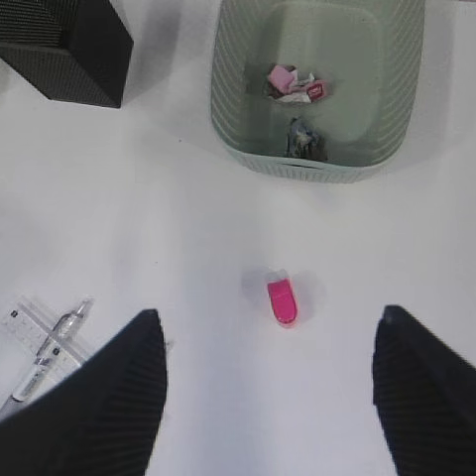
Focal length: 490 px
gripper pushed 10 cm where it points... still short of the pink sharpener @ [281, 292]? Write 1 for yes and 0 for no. 1
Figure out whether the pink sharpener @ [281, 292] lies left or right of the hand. I'd say right.
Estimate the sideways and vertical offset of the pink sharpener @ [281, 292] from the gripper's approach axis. Move the gripper 1.6 cm right and 14.5 cm down.
